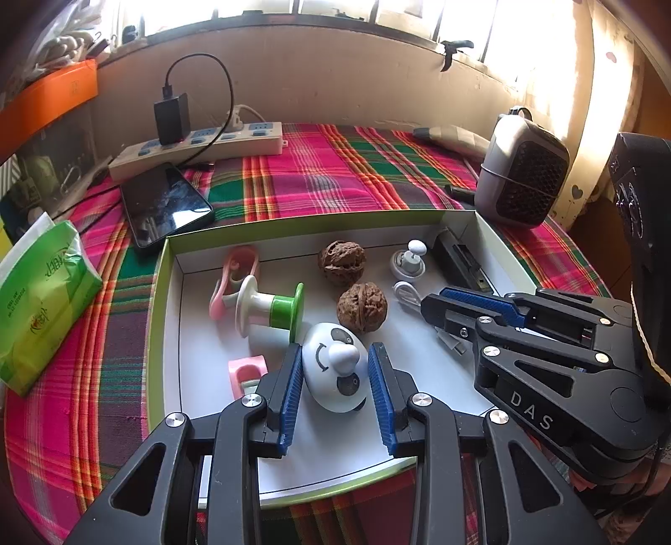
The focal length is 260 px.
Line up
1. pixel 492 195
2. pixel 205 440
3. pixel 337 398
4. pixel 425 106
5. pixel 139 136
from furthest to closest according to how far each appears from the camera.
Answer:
1. pixel 425 106
2. pixel 139 136
3. pixel 492 195
4. pixel 337 398
5. pixel 205 440

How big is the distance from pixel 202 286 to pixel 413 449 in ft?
0.497

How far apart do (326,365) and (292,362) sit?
1.6cm

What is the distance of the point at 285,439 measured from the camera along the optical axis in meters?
0.069

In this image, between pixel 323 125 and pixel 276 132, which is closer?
pixel 276 132

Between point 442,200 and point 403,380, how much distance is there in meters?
0.242

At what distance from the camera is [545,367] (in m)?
0.068

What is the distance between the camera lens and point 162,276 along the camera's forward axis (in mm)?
120

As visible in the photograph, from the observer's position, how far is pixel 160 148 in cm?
25.0

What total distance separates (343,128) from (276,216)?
11.43 inches

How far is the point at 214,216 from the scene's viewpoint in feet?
0.655

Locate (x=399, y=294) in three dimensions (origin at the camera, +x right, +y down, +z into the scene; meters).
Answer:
(0.043, 0.006, 0.168)

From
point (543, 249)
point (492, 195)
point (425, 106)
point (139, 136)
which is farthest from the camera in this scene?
point (425, 106)

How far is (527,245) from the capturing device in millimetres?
249

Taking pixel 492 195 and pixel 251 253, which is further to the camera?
pixel 492 195

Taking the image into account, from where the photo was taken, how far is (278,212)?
21.2cm

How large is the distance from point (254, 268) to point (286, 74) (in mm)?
404

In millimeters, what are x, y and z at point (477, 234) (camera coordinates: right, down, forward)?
(125, -44, 200)

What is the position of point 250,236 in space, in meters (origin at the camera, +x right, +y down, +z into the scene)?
(-0.053, -0.031, 0.155)

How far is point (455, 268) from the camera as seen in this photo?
0.571ft

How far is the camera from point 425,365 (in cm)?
14.2

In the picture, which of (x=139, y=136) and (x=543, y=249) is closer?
(x=543, y=249)

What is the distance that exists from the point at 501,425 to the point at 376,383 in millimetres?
51
